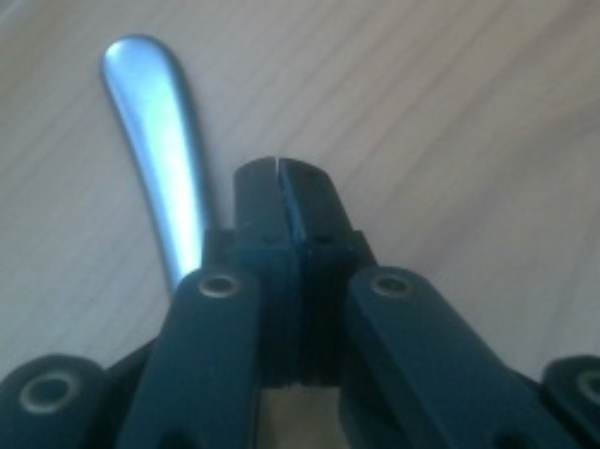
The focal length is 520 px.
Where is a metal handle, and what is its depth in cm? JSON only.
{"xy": [159, 138], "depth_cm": 11.8}
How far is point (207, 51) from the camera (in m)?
0.127
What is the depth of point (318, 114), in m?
0.123
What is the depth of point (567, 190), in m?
0.117
